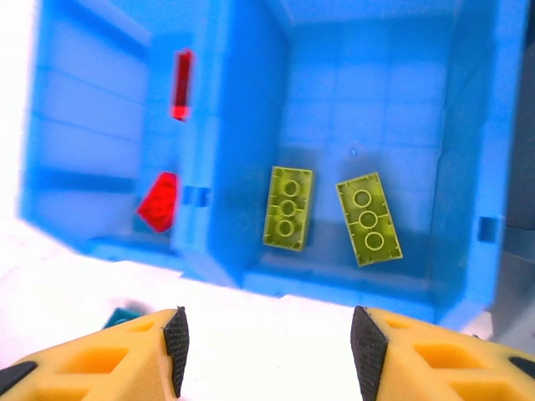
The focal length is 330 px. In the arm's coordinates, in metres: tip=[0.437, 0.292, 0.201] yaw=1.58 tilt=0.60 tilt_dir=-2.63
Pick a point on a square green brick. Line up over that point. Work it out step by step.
Square green brick: at (366, 213)
Going straight down, the gripper lands at: (338, 257)
Gap right in the image ≈ 0.023 m
Gap up in the image ≈ 0.035 m
Image right, in the arm's axes = (cos(yaw), sin(yaw)) = (cos(1.58), sin(1.58)) = (-0.009, 1.000)
Image up, in the arm's axes = (-sin(yaw), cos(yaw)) = (-1.000, -0.009)
Move = gap right * image right + gap up * image up = 0.023 * (-0.009, 1.000) + 0.035 * (-1.000, -0.009) = (-0.035, 0.023) m
Goal = tip + move = (0.437, 0.292) + (-0.035, 0.023) = (0.402, 0.315) m
Distance to move = sqrt((-0.035)^2 + 0.023^2) = 0.042 m
Lined up before moving (within 0.02 m)? 0.042 >= 0.02, so no
